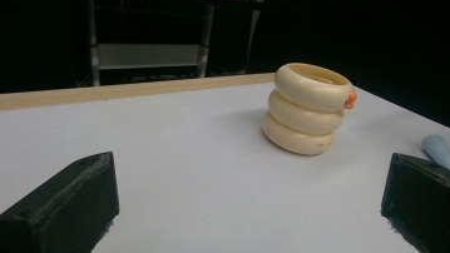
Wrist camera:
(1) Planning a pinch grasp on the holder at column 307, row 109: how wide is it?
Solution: approximately 9.7 centimetres
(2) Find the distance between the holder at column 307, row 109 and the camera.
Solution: approximately 32.9 centimetres
